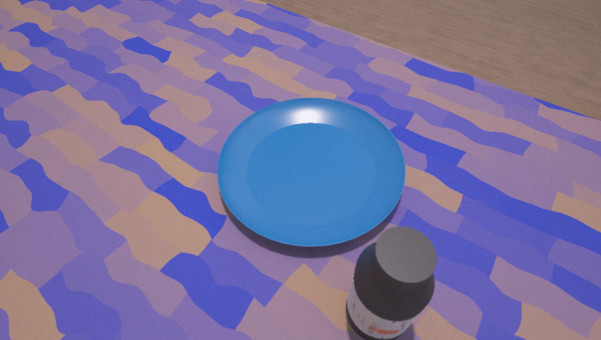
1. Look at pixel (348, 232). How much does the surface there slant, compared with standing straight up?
61°
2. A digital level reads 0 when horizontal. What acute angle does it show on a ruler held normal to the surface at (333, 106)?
58°
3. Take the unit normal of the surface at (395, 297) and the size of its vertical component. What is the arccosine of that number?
65°
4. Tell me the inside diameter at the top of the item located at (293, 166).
168 millimetres
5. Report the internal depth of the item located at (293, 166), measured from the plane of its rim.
13 millimetres
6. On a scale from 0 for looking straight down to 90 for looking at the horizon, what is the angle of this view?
37°
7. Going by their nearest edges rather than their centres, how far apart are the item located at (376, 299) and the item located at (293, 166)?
28 millimetres
